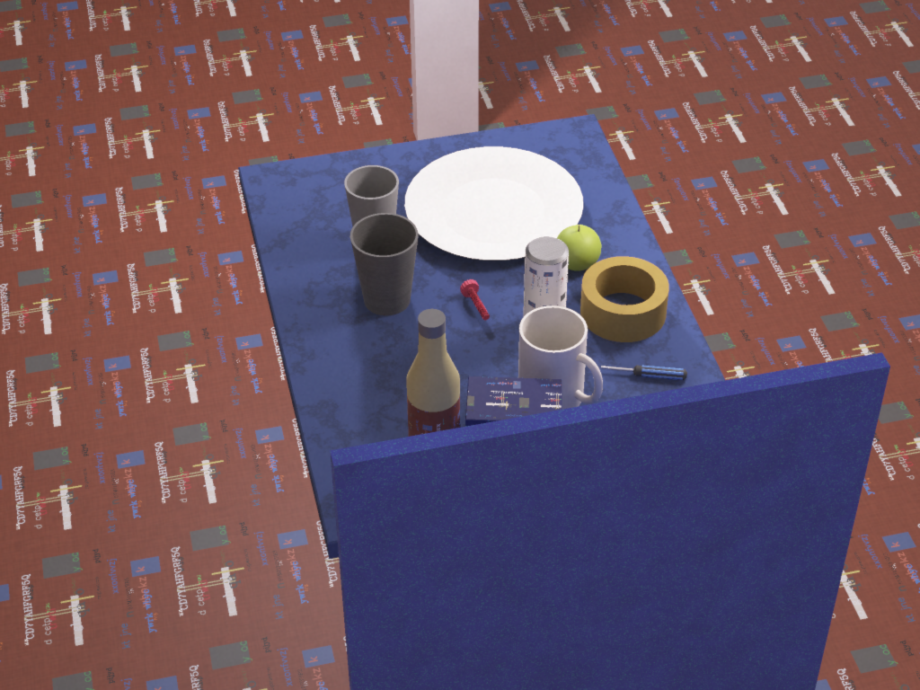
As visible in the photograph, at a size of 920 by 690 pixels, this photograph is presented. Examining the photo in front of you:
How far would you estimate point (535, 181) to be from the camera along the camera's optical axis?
2.42 m

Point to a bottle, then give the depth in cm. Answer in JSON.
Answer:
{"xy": [432, 380], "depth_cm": 193.1}

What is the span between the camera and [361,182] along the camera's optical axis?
229.8 centimetres

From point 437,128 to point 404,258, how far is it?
155.1 cm

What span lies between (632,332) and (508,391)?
9.76 inches

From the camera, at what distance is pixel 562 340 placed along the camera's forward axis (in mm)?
2123

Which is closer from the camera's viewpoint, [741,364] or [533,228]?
[533,228]

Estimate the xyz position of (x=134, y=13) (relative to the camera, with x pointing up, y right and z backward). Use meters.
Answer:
(0.773, -0.759, -4.064)

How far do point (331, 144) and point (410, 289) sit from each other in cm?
152.6

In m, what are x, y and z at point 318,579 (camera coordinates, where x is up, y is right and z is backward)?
(-0.384, -0.232, -2.860)

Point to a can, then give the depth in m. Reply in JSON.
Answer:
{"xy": [545, 273], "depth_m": 2.121}

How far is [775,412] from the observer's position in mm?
1687

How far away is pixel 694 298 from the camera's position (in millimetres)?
3345

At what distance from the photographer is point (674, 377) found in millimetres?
2145

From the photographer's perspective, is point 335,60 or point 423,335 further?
point 335,60

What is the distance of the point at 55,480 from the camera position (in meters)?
3.02

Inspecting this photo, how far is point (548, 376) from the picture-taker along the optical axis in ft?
6.76

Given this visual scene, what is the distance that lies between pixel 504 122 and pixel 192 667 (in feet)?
4.94

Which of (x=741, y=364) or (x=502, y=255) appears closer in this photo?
(x=502, y=255)
